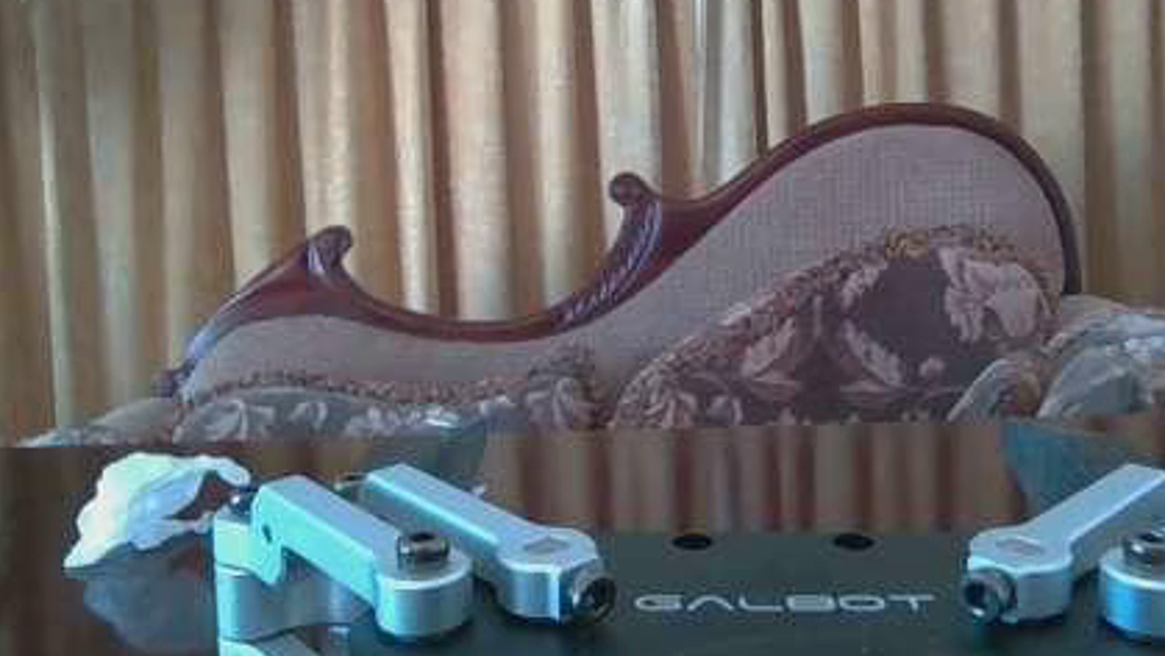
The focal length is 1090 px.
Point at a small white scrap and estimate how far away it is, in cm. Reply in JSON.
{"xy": [140, 487], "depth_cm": 60.7}
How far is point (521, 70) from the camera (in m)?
2.548
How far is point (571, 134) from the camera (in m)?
2.543
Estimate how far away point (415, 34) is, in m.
2.535
